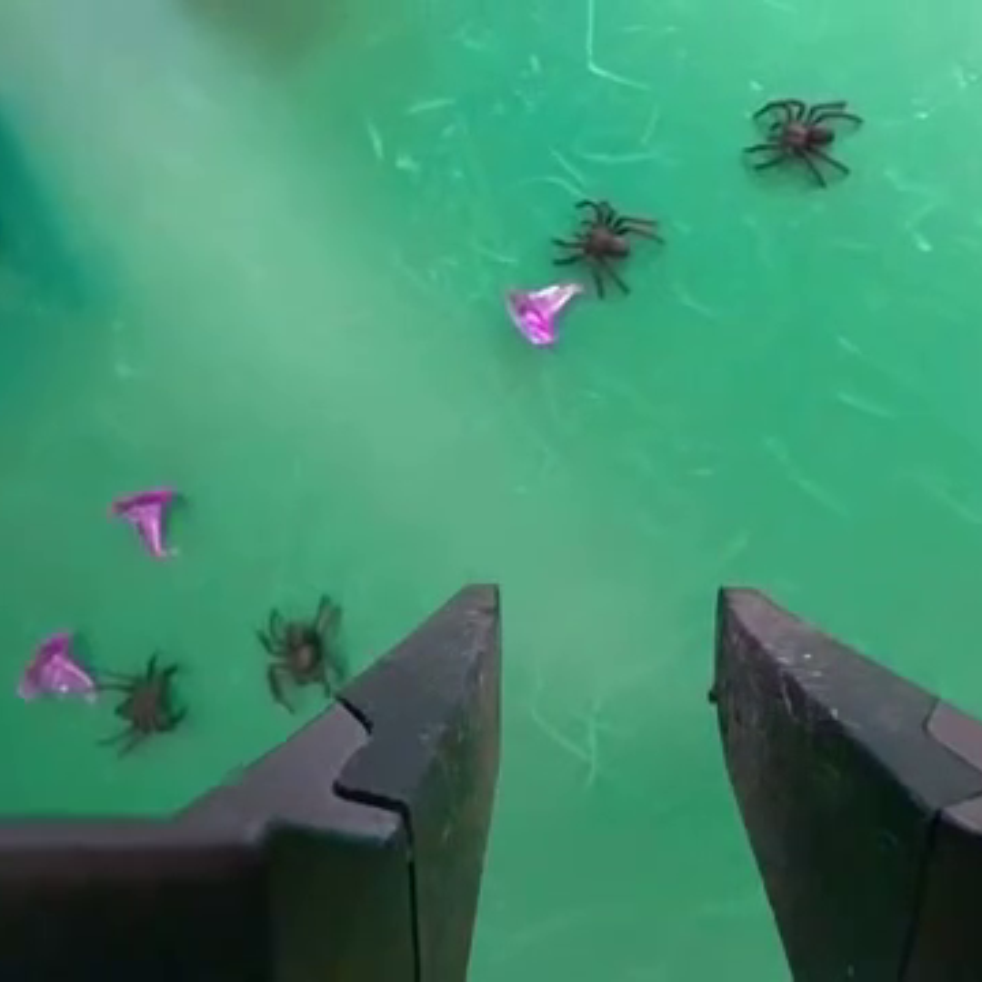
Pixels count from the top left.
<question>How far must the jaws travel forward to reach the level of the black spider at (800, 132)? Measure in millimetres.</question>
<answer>197 mm along the approach axis.</answer>
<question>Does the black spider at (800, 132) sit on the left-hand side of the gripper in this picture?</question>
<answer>No.</answer>
